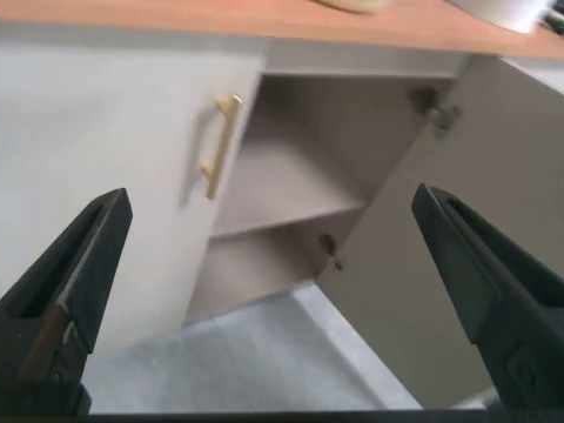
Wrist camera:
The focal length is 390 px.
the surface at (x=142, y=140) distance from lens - 35.1 centimetres.
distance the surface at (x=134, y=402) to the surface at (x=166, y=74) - 69.1 centimetres.
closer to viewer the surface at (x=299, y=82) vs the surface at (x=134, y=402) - The surface at (x=134, y=402).
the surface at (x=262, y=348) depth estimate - 92.5 centimetres.
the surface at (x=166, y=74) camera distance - 30.9 centimetres.
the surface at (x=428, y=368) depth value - 81.0 centimetres.
